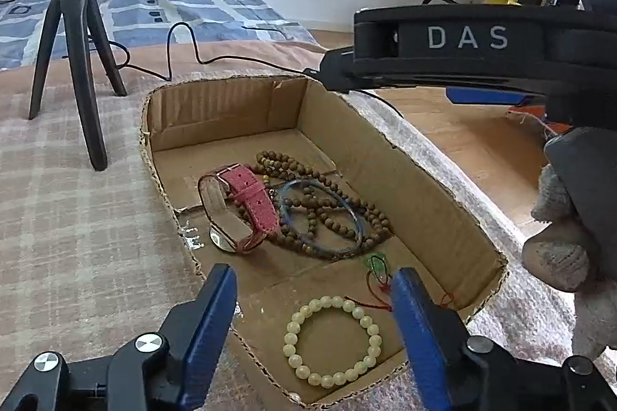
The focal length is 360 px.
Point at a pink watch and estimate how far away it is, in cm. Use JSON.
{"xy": [237, 183], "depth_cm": 21.3}
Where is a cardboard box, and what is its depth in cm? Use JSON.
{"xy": [197, 128], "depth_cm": 31.4}
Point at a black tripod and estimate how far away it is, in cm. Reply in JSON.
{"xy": [74, 0], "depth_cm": 22.9}
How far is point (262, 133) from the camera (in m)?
0.356
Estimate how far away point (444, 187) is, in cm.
25.1
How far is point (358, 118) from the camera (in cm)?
30.7
